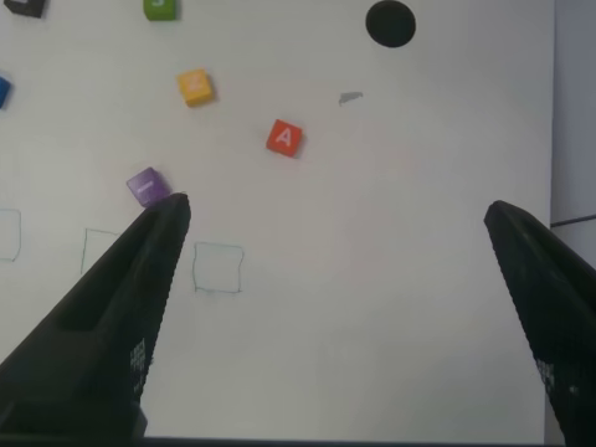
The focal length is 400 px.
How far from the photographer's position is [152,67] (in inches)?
17.19

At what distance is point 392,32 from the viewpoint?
0.463m

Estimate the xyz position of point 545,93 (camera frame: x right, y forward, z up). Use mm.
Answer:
(293, 469, 153)

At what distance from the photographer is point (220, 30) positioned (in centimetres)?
44.7

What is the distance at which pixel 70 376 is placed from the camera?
0.238 feet

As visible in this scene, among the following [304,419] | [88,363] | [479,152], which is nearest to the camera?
[88,363]

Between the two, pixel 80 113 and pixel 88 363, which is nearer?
pixel 88 363

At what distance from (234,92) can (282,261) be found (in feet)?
0.625

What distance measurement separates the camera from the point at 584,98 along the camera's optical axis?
0.431 metres

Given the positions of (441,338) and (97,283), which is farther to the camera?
(441,338)

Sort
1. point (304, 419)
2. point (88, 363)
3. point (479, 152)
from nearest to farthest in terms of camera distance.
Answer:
point (88, 363) → point (304, 419) → point (479, 152)

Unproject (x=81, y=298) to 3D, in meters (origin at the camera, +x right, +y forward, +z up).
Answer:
(-0.048, 0.089, -0.017)

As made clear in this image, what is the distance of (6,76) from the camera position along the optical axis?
1.391ft

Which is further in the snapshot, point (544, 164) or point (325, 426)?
point (544, 164)

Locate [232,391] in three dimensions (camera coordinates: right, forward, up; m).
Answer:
(-0.065, 0.403, -0.169)

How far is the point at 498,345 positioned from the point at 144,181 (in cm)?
40.9

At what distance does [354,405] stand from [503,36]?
0.455 m

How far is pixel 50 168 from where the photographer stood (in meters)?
0.416

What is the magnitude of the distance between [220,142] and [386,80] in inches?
7.86

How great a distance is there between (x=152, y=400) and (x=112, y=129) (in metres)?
0.279

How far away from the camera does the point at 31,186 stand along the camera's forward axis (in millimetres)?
413

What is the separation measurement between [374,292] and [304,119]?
20.1 centimetres

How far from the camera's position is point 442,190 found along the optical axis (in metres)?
0.445
